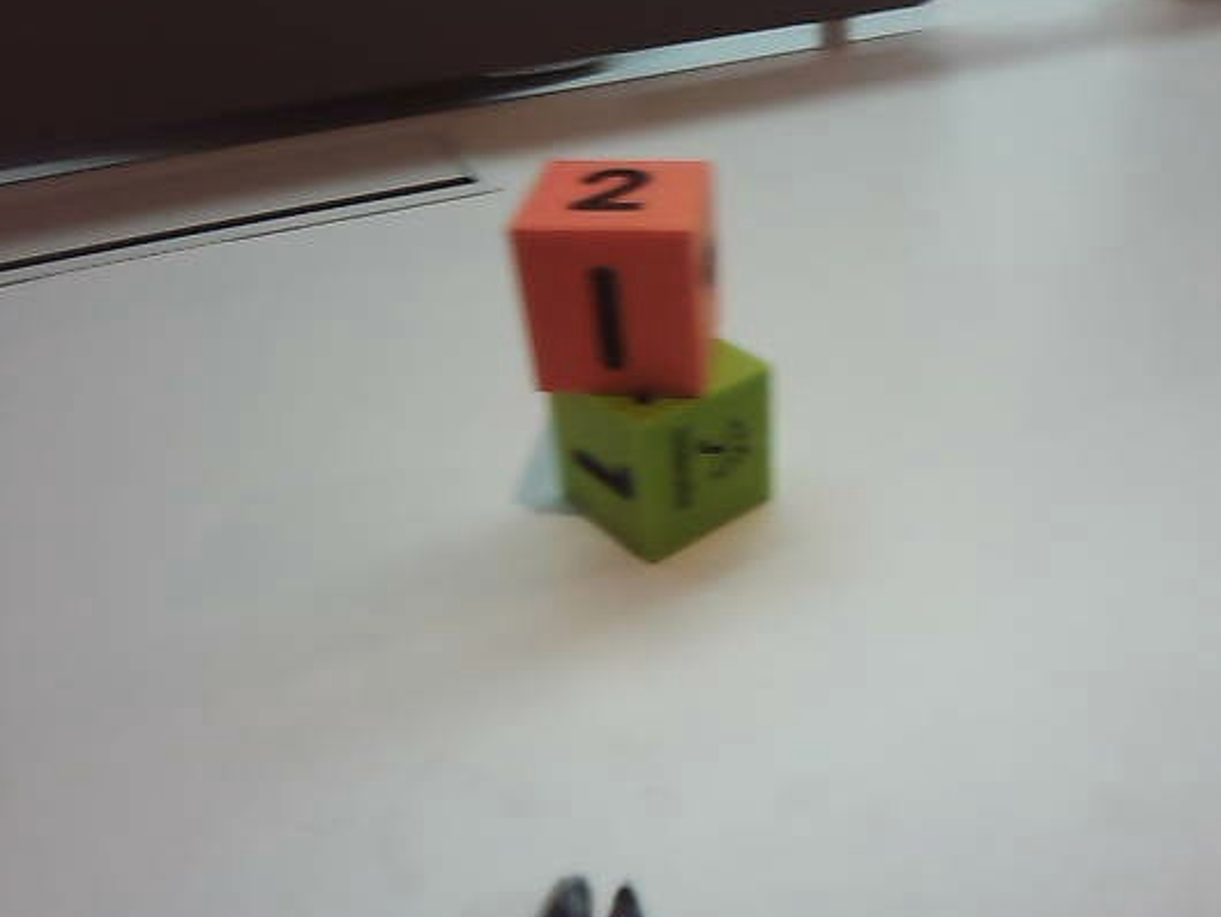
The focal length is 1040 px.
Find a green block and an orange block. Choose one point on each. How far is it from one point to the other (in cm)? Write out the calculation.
Green block: at (660, 468), depth ≈ 30.6 cm
Orange block: at (613, 233), depth ≈ 27.8 cm
Gap across the image ≈ 6.2 cm
Depth gap = 30.6 − 27.8 = 2.8 cm
Distance = √(gap across the image² + depth gap²) = √(6.2² + 2.8²) = 6.8 cm
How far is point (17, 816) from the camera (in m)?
0.26
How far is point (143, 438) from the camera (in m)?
0.39
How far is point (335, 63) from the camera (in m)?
0.65
